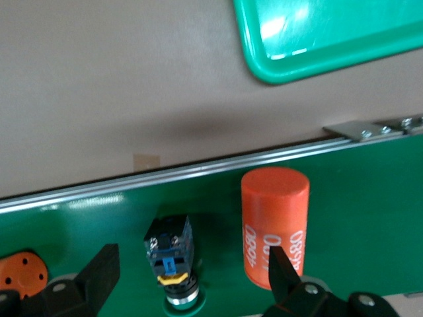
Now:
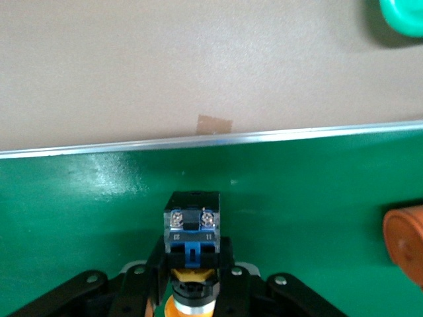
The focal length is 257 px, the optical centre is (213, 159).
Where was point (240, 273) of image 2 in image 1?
on the gripper
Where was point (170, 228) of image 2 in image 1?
moved
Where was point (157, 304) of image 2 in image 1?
on the gripper
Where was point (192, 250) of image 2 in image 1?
moved
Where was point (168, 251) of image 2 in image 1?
on the gripper
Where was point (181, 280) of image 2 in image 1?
moved
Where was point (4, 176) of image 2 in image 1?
out of view
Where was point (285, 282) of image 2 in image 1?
on the gripper
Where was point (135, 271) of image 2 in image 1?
on the gripper
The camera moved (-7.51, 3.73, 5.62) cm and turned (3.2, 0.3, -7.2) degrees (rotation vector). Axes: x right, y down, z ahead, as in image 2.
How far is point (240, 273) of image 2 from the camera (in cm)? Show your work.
Same point in image 1: it moves with the camera, so can't triangulate
Estimated depth ≈ 11.6 cm
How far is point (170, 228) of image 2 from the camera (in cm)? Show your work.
Same point in image 1: it moved, so can't triangulate
Estimated depth ≈ 13.1 cm
